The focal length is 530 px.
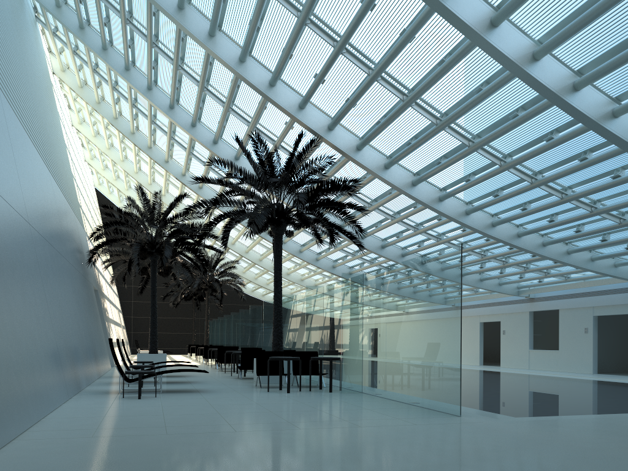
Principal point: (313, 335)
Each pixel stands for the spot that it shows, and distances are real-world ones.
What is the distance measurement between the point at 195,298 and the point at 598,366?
1097 inches

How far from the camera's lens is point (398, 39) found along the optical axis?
11.0m

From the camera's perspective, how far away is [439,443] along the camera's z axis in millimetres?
5955

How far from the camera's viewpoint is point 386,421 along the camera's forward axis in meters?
7.55

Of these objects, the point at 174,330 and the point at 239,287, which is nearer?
the point at 239,287

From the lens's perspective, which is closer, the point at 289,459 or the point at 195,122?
the point at 289,459

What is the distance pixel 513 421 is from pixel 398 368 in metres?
2.69

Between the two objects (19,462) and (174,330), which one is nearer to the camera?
(19,462)

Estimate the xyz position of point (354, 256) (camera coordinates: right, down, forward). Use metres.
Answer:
(1.86, -3.66, 24.77)

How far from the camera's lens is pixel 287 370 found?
11.6 metres

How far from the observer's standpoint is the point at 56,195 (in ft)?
49.1

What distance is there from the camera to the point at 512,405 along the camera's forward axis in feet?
33.4

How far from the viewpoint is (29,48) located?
16140 mm

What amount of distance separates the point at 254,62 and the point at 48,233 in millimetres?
6959

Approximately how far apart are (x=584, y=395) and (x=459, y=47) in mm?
8024

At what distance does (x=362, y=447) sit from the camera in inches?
223

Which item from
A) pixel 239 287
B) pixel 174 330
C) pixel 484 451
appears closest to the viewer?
pixel 484 451

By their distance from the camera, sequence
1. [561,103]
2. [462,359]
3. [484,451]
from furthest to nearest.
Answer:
[462,359] > [561,103] > [484,451]

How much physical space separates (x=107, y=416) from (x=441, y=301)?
5.43m

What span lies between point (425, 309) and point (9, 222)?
673cm

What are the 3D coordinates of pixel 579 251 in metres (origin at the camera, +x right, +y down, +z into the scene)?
(8.23, -2.60, 16.59)

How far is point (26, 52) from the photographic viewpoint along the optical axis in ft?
49.5

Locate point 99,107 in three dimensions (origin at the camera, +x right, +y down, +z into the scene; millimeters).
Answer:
(-9793, -10387, 24359)
